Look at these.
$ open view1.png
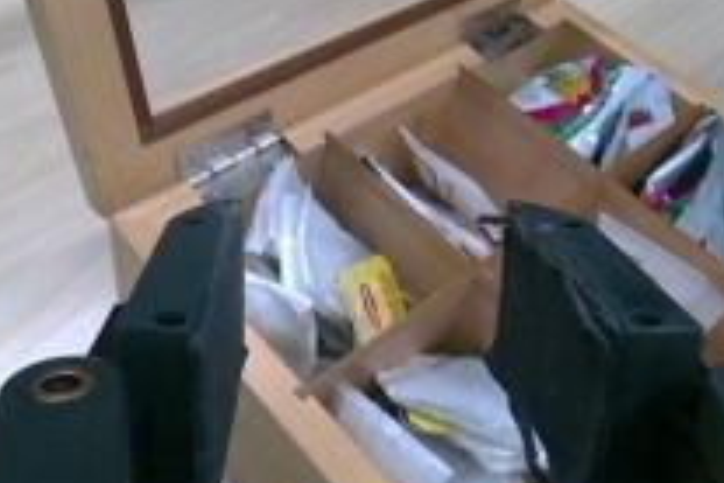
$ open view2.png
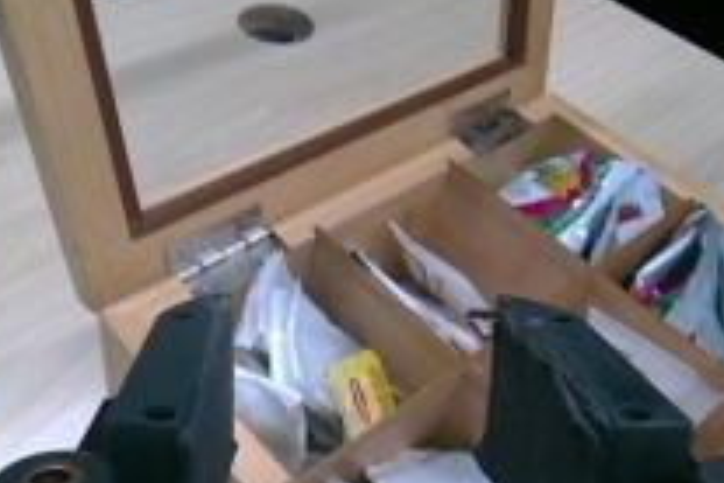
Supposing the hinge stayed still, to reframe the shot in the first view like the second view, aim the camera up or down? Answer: up
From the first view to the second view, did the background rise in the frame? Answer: no
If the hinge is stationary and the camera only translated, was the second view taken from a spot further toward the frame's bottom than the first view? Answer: no
